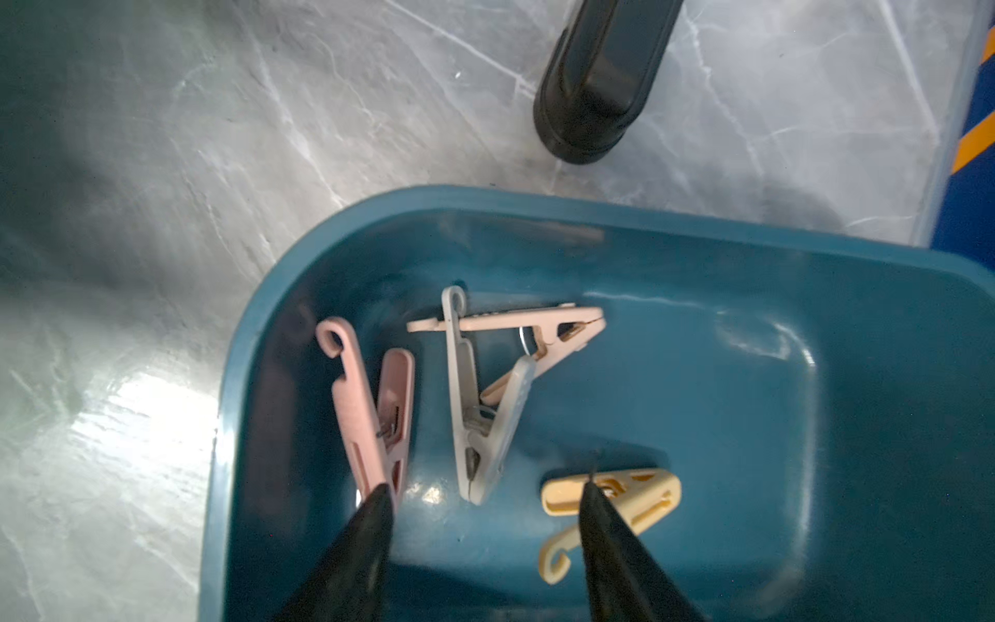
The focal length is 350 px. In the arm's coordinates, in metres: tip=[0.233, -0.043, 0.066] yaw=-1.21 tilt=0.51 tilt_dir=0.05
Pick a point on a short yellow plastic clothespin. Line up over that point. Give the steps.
Short yellow plastic clothespin: at (635, 501)
Spot straight below the gripper: (472, 450)
Gap right in the image ~ 0.064 m
Gap up in the image ~ -0.021 m
Image right, in the arm's axes = (cos(yaw), sin(yaw)) = (cos(-1.21), sin(-1.21)) = (0.353, -0.936)
Image up, in the arm's axes = (-sin(yaw), cos(yaw)) = (0.936, 0.353)
Move = gap right * image right + gap up * image up = 0.064 * (0.353, -0.936) + (-0.021) * (0.936, 0.353) = (0.003, -0.067) m
New position = tip + move = (0.233, -0.043) + (0.003, -0.067) = (0.236, -0.110) m
Distance to move = sqrt(0.003**2 + (-0.067)**2) = 0.067 m
Lined up before the move (within 0.02 m)? 0.067 >= 0.02, so no
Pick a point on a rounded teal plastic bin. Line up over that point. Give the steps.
Rounded teal plastic bin: at (538, 207)
Spot straight below the gripper: (472, 450)
Gap right in the image ~ 0.010 m
Gap up in the image ~ 0.073 m
Image right, in the arm's axes = (cos(yaw), sin(yaw)) = (cos(-1.21), sin(-1.21)) = (0.353, -0.936)
Image up, in the arm's axes = (-sin(yaw), cos(yaw)) = (0.936, 0.353)
Move = gap right * image right + gap up * image up = 0.010 * (0.353, -0.936) + 0.073 * (0.936, 0.353) = (0.072, 0.016) m
New position = tip + move = (0.233, -0.043) + (0.072, 0.016) = (0.305, -0.027) m
Distance to move = sqrt(0.072**2 + 0.016**2) = 0.074 m
Lined up before the move (within 0.02 m)? 0.074 >= 0.02, so no
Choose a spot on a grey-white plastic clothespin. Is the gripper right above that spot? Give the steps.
Grey-white plastic clothespin: at (505, 423)
Spot straight below the gripper: (472, 450)
Gap right in the image ~ 0.011 m
Gap up in the image ~ 0.011 m
Image right, in the arm's axes = (cos(yaw), sin(yaw)) = (cos(-1.21), sin(-1.21)) = (0.353, -0.936)
Image up, in the arm's axes = (-sin(yaw), cos(yaw)) = (0.936, 0.353)
Move = gap right * image right + gap up * image up = 0.011 * (0.353, -0.936) + 0.011 * (0.936, 0.353) = (0.014, -0.006) m
New position = tip + move = (0.233, -0.043) + (0.014, -0.006) = (0.247, -0.049) m
Distance to move = sqrt(0.014**2 + (-0.006)**2) = 0.015 m
Lined up (within 0.02 m)? 0.015 < 0.02, so yes
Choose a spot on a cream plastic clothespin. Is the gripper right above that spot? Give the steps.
Cream plastic clothespin: at (538, 328)
Spot straight below the gripper: (472, 450)
Gap right in the image ~ 0.028 m
Gap up in the image ~ 0.042 m
Image right, in the arm's axes = (cos(yaw), sin(yaw)) = (cos(-1.21), sin(-1.21)) = (0.353, -0.936)
Image up, in the arm's axes = (-sin(yaw), cos(yaw)) = (0.936, 0.353)
Move = gap right * image right + gap up * image up = 0.028 * (0.353, -0.936) + 0.042 * (0.936, 0.353) = (0.049, -0.011) m
New position = tip + move = (0.233, -0.043) + (0.049, -0.011) = (0.282, -0.054) m
Distance to move = sqrt(0.049**2 + (-0.011)**2) = 0.050 m
Lined up (within 0.02 m)? 0.050 >= 0.02, so no
